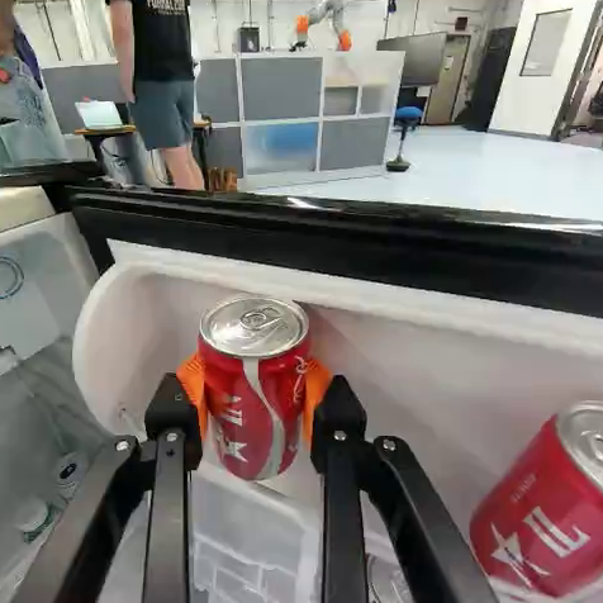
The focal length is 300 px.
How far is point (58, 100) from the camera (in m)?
2.462
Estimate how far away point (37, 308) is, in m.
0.307
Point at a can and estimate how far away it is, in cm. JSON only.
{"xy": [252, 421], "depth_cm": 14.2}
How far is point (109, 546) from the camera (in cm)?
10.1
